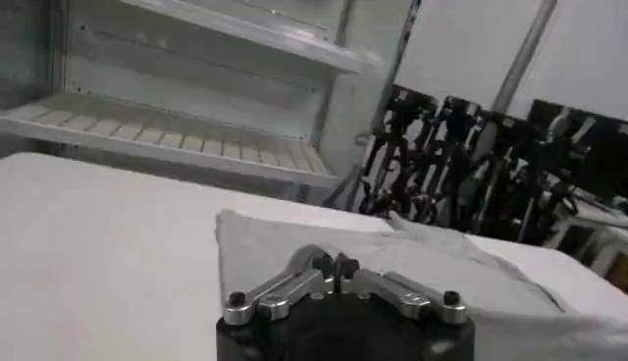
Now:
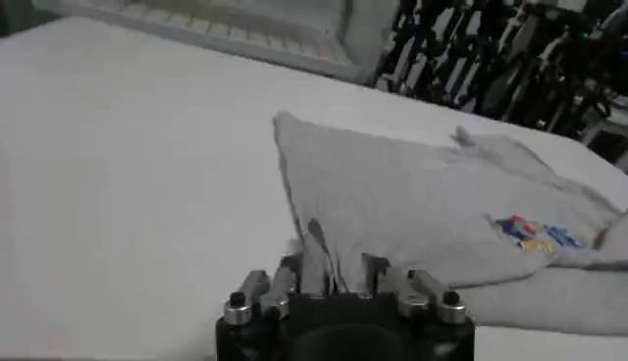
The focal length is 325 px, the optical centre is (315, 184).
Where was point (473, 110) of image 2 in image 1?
[450, 208]
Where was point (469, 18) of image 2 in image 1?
[437, 128]
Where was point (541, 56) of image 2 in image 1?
[505, 157]
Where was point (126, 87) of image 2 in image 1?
[66, 254]
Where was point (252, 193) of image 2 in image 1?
out of view
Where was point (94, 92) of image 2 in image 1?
[19, 269]
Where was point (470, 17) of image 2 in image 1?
[438, 127]
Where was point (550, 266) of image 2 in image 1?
out of view
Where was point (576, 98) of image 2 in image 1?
[545, 194]
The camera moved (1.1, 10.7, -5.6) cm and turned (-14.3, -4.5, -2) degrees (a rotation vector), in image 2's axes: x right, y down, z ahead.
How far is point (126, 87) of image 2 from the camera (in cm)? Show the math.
Match in image 1: (66, 254)
Lens distortion: small
Without the rotation = (66, 254) rotated by (14.3, 4.5, 2) degrees = (107, 163)
Disparity in y = 163 − 87 = 76 px
Pixels from centre = 163 − 184 = -21 px
Depth = (focal length × move down − pixels from centre × move ahead) / disparity = (325 × 10.7 − (-21) × (-5.6)) / 76 = (3477.5 − 117.6) / 76 = 3359.9 / 76 = 44.2 cm
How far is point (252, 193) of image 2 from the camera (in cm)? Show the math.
Match in image 1: out of view, so can't triangulate
Depth ≈ 33.8 cm
